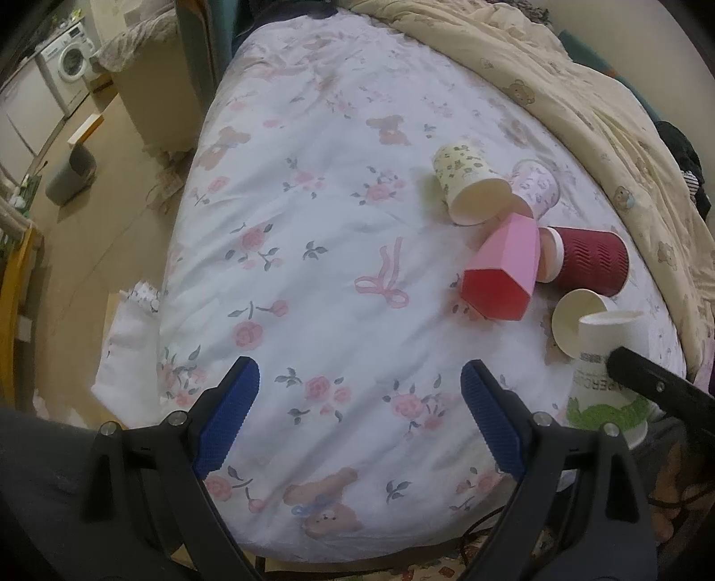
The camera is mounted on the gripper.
[INFO] point (462, 161) distance to camera: 23 cm.
[INFO] depth at point (177, 351): 16 cm.
[INFO] measured depth of point (499, 319): 23 cm.
[INFO] point (436, 190) distance to camera: 28 cm.
[INFO] point (459, 482) range from camera: 17 cm.
